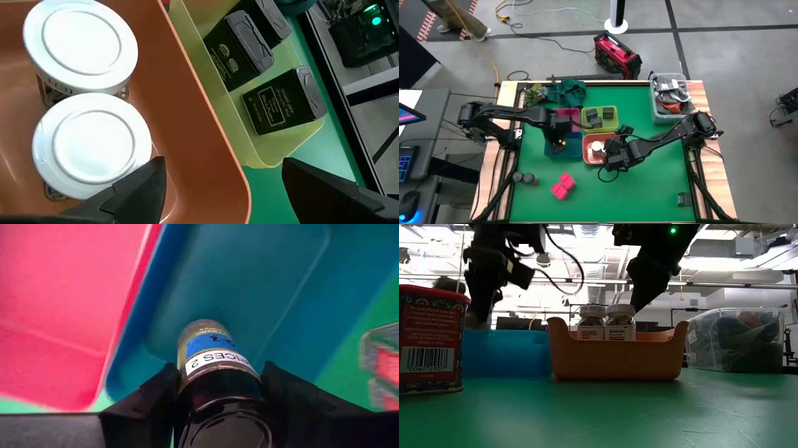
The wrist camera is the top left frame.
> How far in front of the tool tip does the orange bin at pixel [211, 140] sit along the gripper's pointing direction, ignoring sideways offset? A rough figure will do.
6cm
